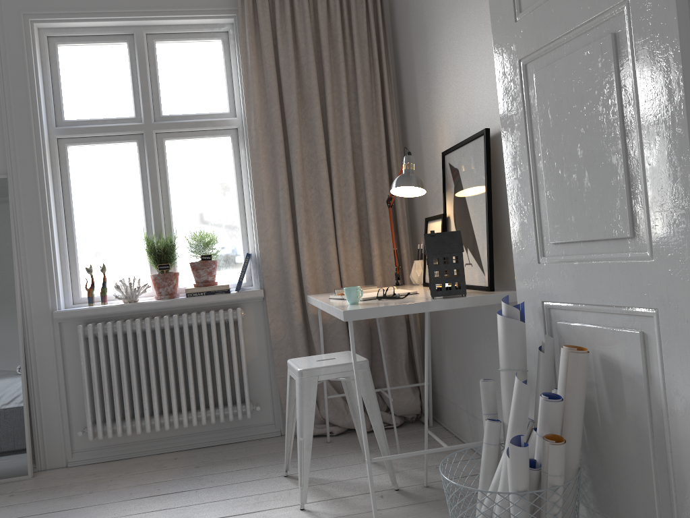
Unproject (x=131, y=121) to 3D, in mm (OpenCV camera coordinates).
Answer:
(-1194, -758, 3336)

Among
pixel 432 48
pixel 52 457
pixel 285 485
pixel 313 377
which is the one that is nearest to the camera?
pixel 313 377

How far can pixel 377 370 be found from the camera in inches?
132

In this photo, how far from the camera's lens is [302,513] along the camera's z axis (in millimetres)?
2281

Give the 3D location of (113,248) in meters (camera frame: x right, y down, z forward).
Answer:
(-1.29, -0.05, 3.33)

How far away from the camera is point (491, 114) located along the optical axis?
2.31m

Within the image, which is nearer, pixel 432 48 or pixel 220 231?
pixel 432 48

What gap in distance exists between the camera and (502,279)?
235cm

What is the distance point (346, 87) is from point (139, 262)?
1522mm

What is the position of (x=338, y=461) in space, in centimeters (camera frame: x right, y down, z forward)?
(-3, 97, 283)

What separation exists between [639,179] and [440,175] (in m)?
1.56

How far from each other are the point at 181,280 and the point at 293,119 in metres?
1.10

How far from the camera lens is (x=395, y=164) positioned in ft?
11.0

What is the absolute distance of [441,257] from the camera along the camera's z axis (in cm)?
215

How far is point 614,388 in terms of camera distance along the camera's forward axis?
1.53m

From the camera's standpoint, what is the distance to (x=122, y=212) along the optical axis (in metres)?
3.34

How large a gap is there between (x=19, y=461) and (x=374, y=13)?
305cm

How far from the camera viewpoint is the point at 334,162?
3.30m

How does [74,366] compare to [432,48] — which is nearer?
[432,48]

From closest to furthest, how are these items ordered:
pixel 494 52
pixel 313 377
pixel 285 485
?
pixel 494 52
pixel 313 377
pixel 285 485

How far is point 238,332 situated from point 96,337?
2.43ft

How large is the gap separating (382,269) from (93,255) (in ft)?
5.26
